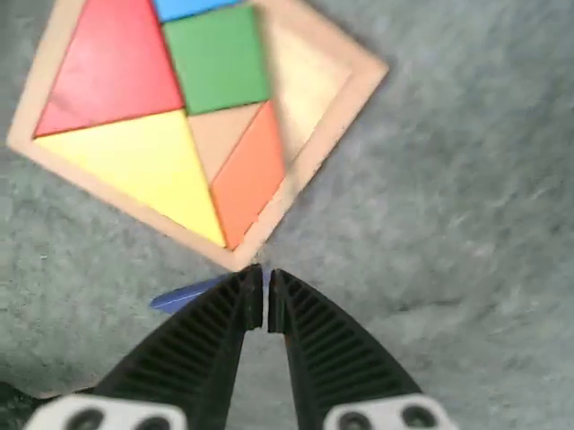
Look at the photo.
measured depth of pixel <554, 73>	7.0in
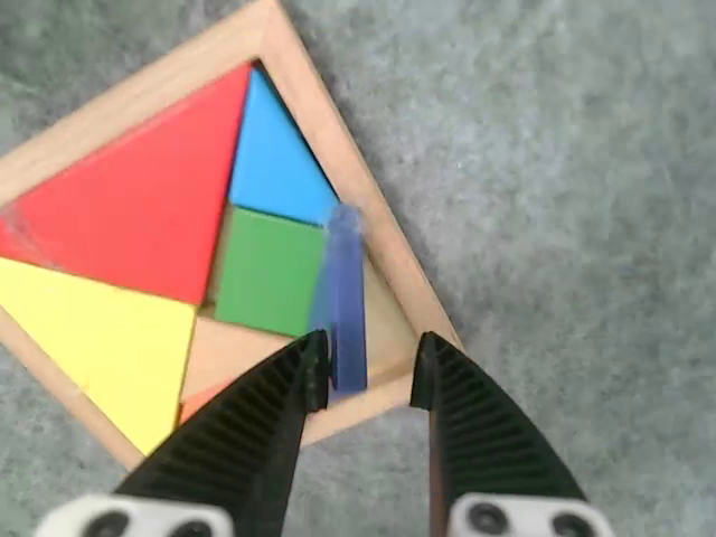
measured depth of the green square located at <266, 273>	5.7in
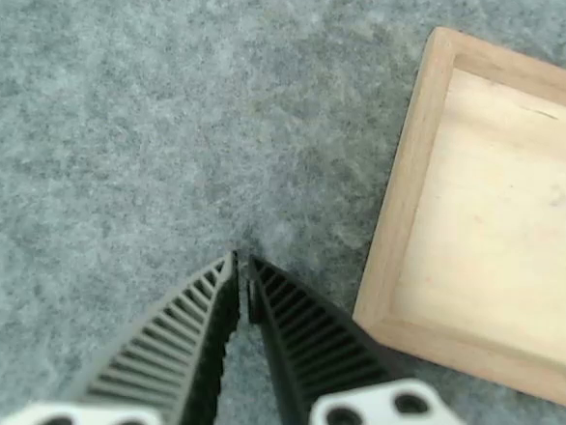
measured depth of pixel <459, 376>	6.3in
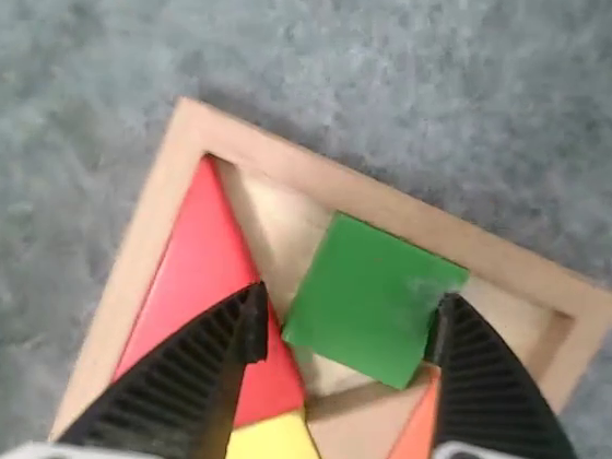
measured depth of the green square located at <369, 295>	4.9in
